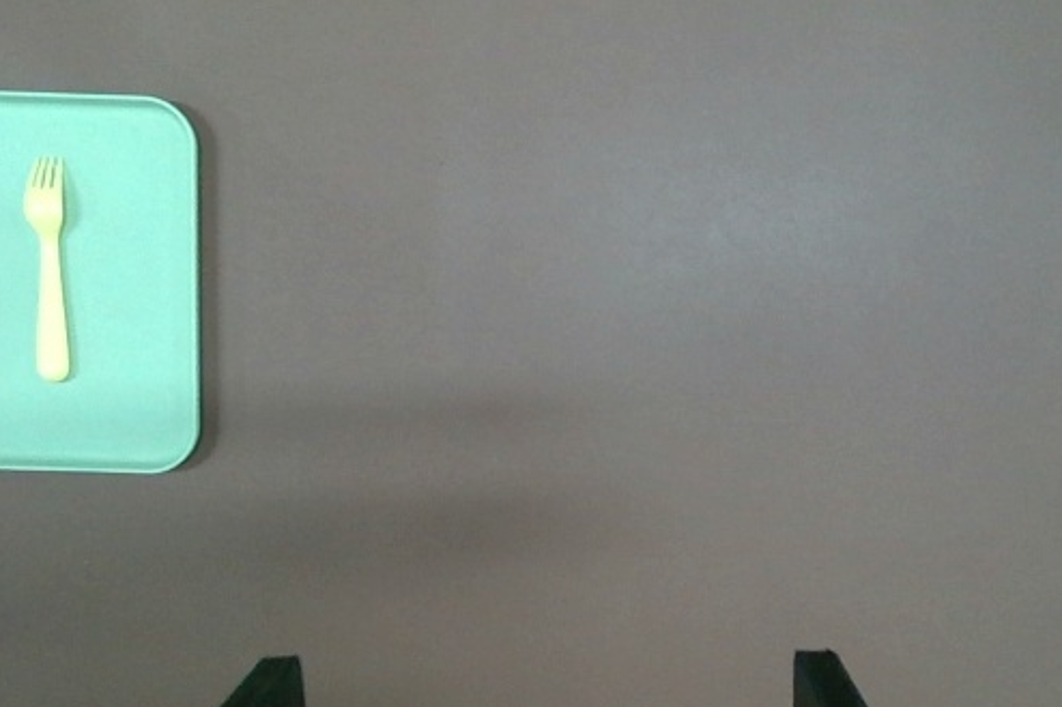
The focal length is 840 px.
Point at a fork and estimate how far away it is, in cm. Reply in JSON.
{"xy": [44, 207], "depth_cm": 57.9}
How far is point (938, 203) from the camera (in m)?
0.59
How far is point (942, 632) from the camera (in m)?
0.62
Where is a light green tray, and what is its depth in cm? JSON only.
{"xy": [123, 413], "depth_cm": 59.7}
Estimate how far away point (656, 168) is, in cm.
58.9
